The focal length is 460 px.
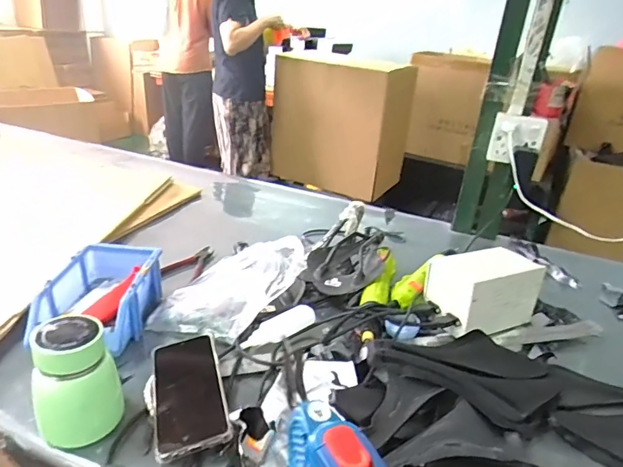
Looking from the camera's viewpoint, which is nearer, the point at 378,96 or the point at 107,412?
the point at 107,412

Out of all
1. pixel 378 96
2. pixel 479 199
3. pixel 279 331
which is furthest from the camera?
pixel 378 96

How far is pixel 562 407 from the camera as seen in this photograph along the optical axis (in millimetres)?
560

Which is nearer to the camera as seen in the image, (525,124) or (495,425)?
(495,425)

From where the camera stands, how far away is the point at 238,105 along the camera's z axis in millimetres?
2296

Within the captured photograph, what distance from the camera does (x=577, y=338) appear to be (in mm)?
701

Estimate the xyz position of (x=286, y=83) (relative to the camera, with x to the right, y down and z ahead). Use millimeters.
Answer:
(-123, -752, 2288)

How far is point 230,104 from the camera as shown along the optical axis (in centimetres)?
229.2

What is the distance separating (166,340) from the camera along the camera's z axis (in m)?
0.650

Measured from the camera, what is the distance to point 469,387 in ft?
1.789

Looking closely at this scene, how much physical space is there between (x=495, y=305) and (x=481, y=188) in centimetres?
39.4

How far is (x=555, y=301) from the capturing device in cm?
82.7

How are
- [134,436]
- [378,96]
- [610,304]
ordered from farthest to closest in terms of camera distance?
[378,96]
[610,304]
[134,436]

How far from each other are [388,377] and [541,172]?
2151 millimetres

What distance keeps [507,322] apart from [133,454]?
0.520 metres

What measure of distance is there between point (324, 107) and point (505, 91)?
4.683 feet

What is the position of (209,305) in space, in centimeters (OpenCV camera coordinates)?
(-14.7, 10.4, 65.4)

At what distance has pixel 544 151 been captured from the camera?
2429 mm

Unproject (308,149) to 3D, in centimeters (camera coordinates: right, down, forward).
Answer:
(-1.5, -43.5, 235.4)

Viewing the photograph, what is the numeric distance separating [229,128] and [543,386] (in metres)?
2.064

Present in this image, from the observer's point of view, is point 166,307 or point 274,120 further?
point 274,120

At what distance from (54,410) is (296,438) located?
1.217 feet

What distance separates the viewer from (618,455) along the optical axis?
20.20 inches
